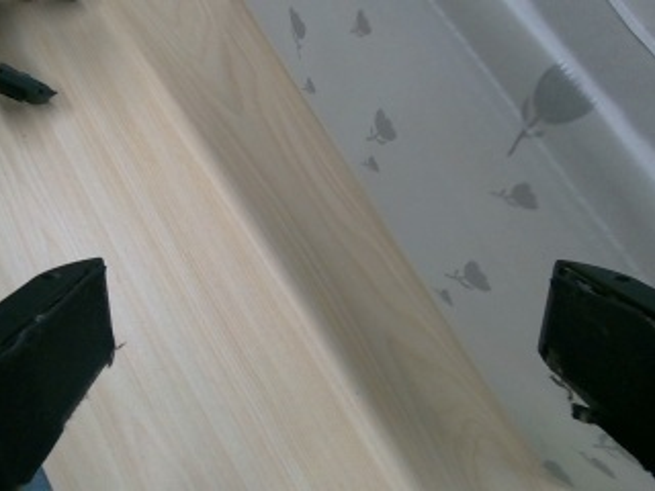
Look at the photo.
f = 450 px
The distance between the lens and pixel 383,444 is 301mm.
Measured in 3D, the distance from the bin wall seen at 486,205 to pixel 410,203 is 70mm.
The z-distance from the camera to pixel 527,46 is 147mm.
Taking depth into account, pixel 527,46 and pixel 260,232 are 215mm apart.
Pixel 129,50 and pixel 594,39 sit about 377mm from each other.
Measured from the camera, the closer of pixel 410,203 and the bin wall seen at 486,205 is the bin wall seen at 486,205.
In camera coordinates, pixel 334,414 has a depth of 302mm.
